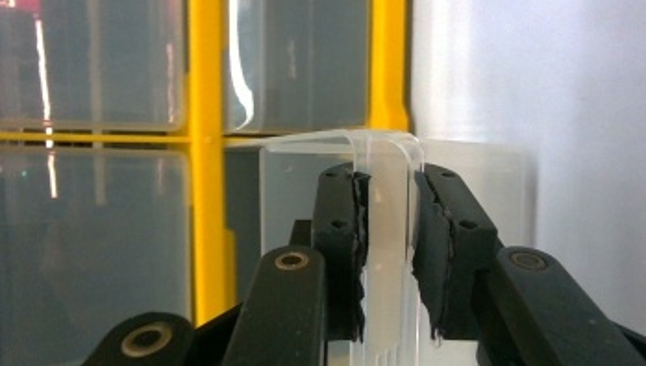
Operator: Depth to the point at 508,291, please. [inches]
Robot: 2.4
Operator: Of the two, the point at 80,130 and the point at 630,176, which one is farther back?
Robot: point at 80,130
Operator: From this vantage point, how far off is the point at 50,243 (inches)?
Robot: 6.0
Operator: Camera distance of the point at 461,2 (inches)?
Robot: 7.5
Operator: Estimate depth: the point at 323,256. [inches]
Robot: 2.9
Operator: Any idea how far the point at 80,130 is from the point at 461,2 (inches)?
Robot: 6.9
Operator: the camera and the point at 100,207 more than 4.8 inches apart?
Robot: Yes.
